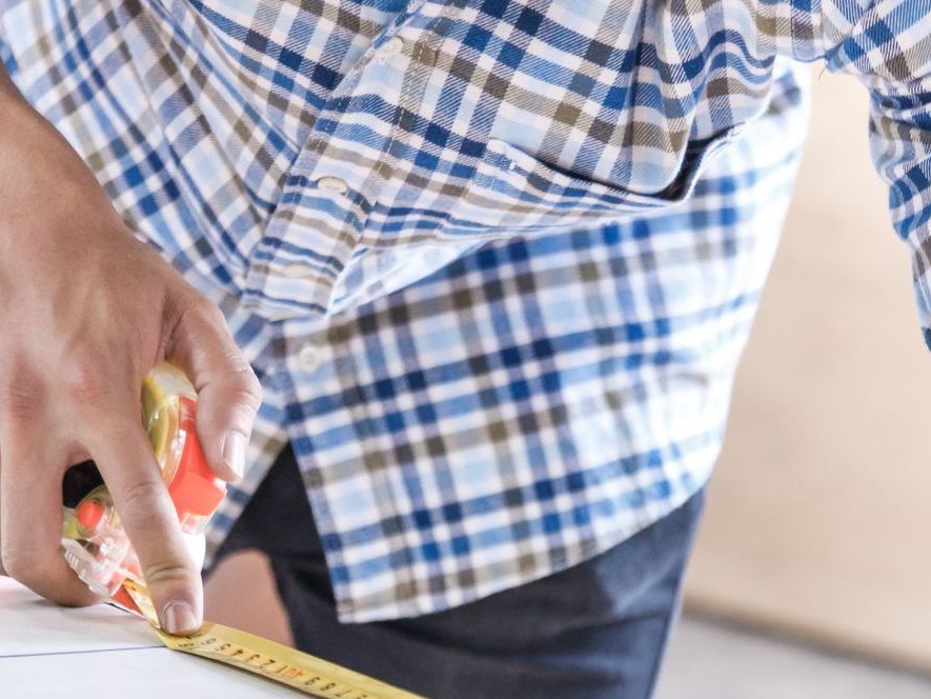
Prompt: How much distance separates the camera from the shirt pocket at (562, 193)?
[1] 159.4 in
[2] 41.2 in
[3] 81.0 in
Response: 2

